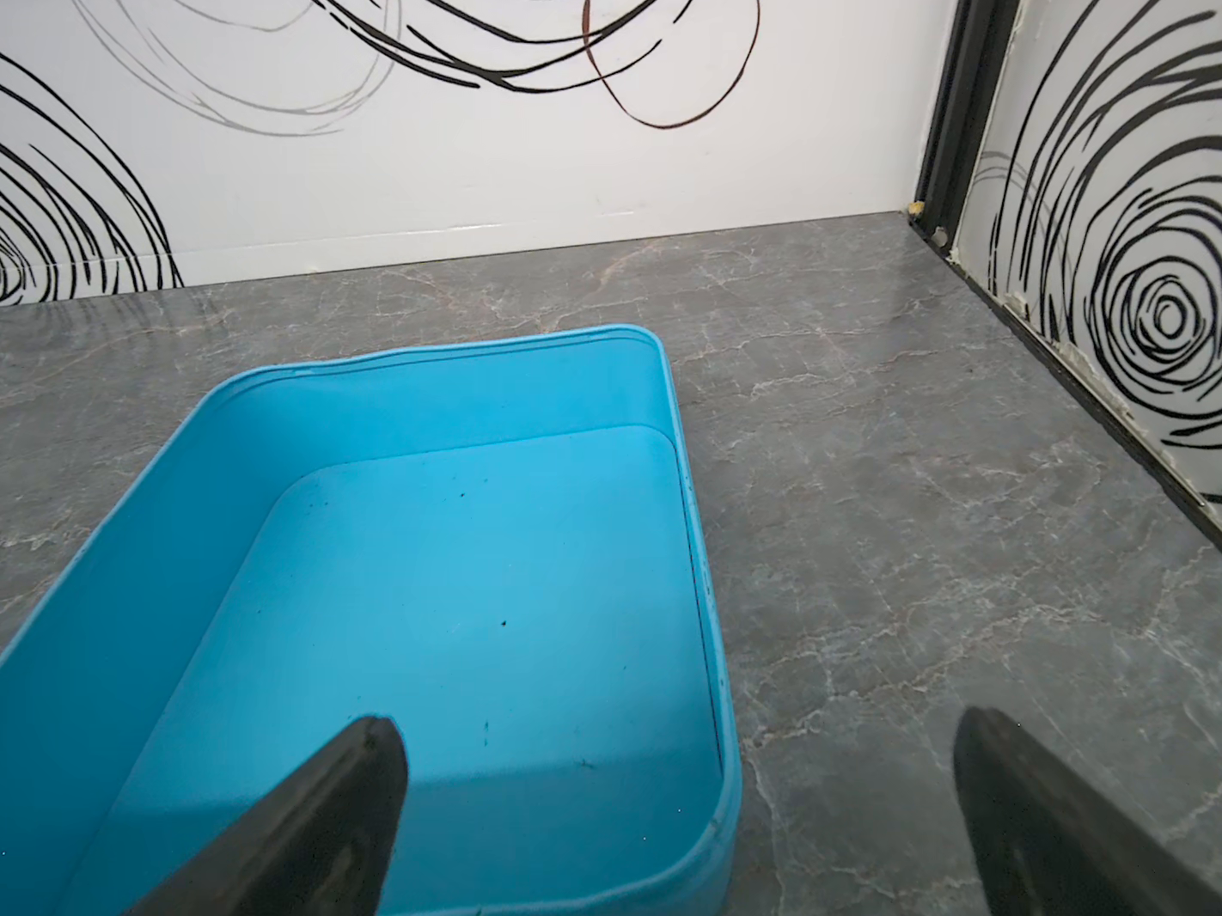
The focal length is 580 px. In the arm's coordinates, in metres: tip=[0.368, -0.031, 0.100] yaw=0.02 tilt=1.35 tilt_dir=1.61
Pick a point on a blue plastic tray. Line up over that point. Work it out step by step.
Blue plastic tray: at (405, 534)
Going straight down, the gripper lands at: (681, 823)
Error right in the picture ≈ -0.118 m
Error up in the picture ≈ 0.118 m
Picture right, in the arm's axes = (cos(yaw), sin(yaw)) = (cos(0.02), sin(0.02)) = (1.000, 0.020)
Picture up, in the arm's axes = (-sin(yaw), cos(yaw)) = (-0.020, 1.000)
Move = error right × picture right + error up × picture up = -0.118 × (1.000, 0.020) + 0.118 × (-0.020, 1.000) = (-0.120, 0.116) m
Target = tip + move = (0.368, -0.031) + (-0.120, 0.116) = (0.248, 0.085) m
Length of the move = √((-0.120)² + 0.116²) = 0.167 m
Lined up to begin with (within 0.02 m)? 0.167 ≥ 0.02, so no
